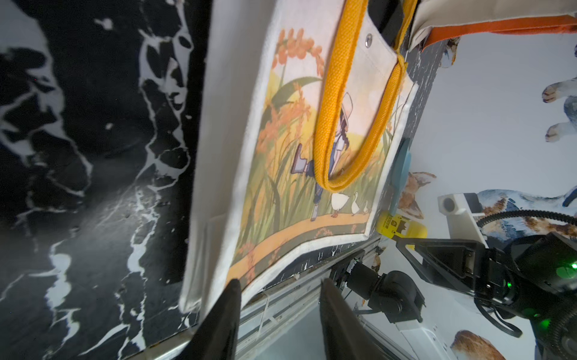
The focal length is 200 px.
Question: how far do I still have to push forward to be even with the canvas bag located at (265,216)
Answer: 73 millimeters in the pointing direction.

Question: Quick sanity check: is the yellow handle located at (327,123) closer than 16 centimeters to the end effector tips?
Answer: yes

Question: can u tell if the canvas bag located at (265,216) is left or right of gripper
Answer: That's left.

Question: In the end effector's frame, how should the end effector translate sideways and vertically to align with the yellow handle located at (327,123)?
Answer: Move 39 millimeters to the right and 47 millimeters up.

